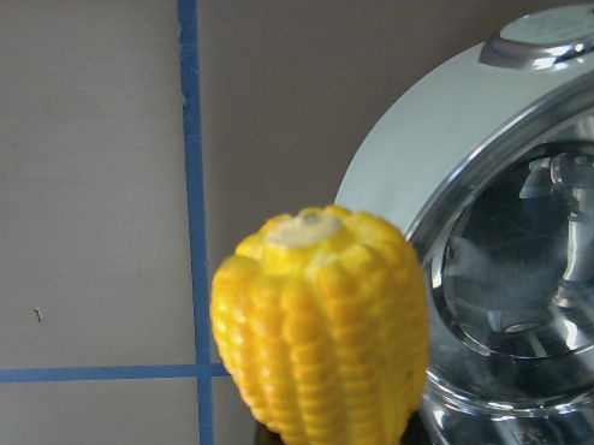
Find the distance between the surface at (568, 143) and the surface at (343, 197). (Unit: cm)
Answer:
~11.9 cm.
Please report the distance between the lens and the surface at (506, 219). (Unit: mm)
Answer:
~311 mm.
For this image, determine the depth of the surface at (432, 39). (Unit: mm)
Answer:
~309 mm.
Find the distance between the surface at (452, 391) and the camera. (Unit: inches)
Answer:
~12.5 in.
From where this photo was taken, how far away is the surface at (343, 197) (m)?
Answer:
~0.287 m.
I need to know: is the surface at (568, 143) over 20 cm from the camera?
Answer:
Yes.
